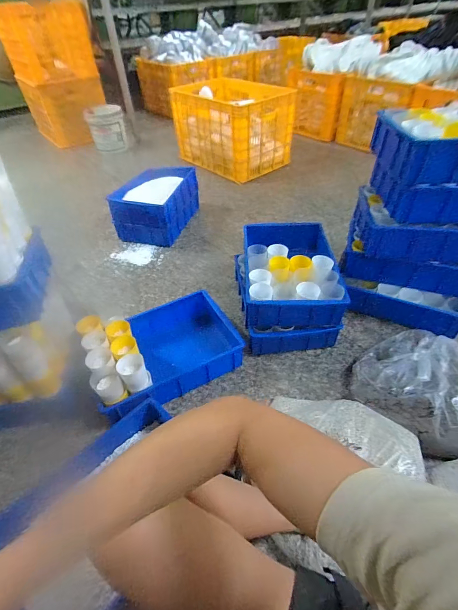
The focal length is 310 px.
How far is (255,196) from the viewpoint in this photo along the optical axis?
1709mm

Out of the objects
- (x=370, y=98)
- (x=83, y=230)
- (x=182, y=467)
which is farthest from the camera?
(x=370, y=98)

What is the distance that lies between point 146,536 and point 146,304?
83.7 centimetres

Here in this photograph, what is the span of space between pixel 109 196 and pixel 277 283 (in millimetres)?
901

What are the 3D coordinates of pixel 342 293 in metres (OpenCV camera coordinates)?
(0.303, -0.030, 0.833)

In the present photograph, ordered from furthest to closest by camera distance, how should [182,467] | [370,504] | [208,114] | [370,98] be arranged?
[370,98] > [208,114] > [182,467] > [370,504]

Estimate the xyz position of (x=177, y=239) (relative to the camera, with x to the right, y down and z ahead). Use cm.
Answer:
(-22.9, -29.0, 138.8)

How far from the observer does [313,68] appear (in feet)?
7.644

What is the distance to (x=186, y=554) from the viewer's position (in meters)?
0.363

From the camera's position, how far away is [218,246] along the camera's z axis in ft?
4.504

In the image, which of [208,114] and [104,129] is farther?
[104,129]

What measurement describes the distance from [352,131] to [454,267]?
167.0cm

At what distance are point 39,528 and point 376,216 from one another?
993mm

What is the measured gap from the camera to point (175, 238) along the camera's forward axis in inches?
54.61

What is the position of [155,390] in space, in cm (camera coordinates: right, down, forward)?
(-18.1, 21.2, 77.3)

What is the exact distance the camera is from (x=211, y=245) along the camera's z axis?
1380 mm

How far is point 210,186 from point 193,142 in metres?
0.432

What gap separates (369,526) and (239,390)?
26.42 inches

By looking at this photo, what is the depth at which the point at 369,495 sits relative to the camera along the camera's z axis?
217 mm

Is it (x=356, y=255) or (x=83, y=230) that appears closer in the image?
(x=356, y=255)

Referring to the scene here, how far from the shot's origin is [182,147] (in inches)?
81.63

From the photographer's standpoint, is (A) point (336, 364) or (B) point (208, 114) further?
(B) point (208, 114)

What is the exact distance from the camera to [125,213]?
4.369 ft
